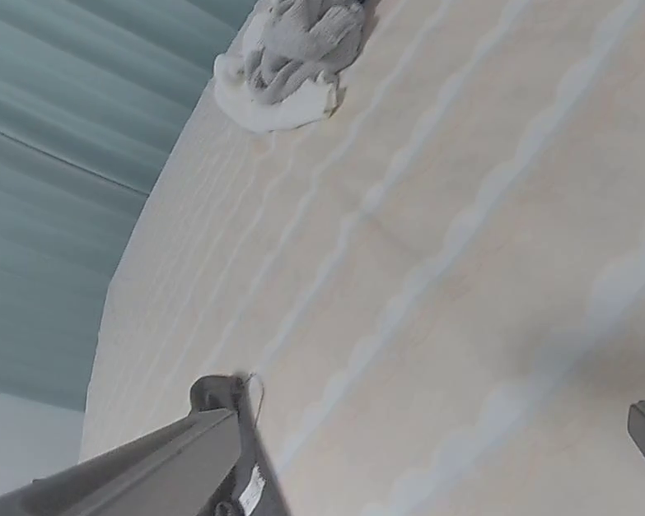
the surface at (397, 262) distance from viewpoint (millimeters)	224
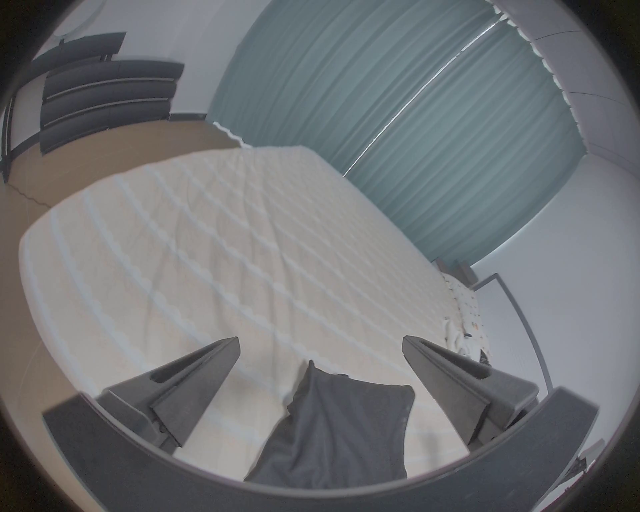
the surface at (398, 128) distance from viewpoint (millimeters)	1127
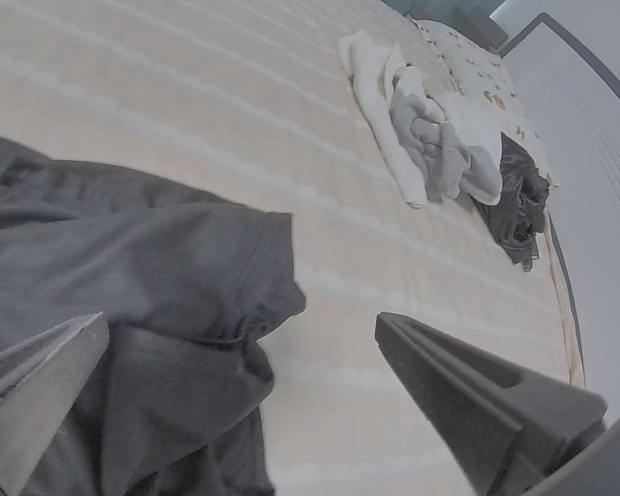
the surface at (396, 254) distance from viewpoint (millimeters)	328
